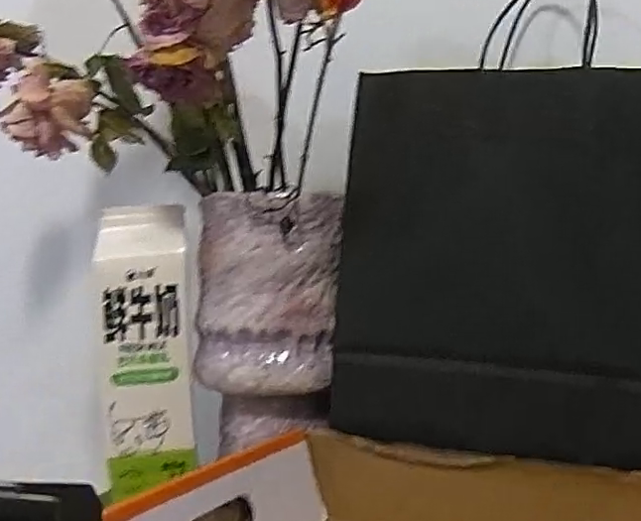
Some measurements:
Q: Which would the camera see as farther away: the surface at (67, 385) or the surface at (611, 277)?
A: The surface at (67, 385).
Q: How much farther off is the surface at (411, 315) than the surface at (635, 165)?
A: 7cm.
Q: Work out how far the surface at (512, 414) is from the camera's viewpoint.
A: 46cm.
